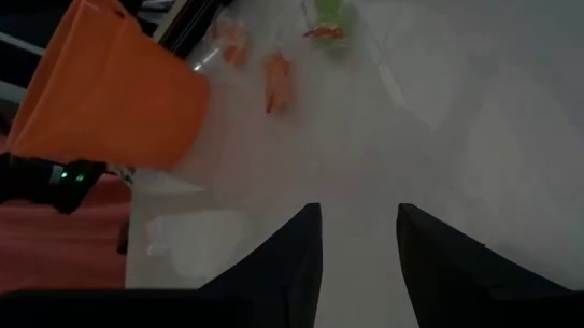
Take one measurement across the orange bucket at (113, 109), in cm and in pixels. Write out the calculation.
Physical size ≈ 16.6 cm
Opposite edges: (39, 65), (194, 136)
Apparent size = √((194 − 39)² + (136 − 65)²) = 170 px
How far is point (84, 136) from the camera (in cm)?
27.6
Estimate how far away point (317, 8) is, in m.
0.241
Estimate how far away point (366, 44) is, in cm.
21.5
